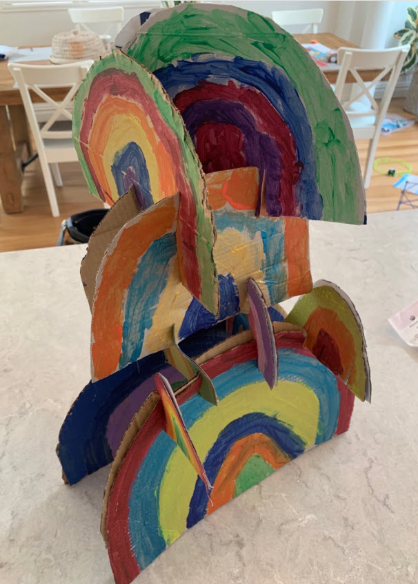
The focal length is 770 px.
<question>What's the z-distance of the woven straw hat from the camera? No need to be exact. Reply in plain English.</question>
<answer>The camera is separated from the woven straw hat by 12 ft.</answer>
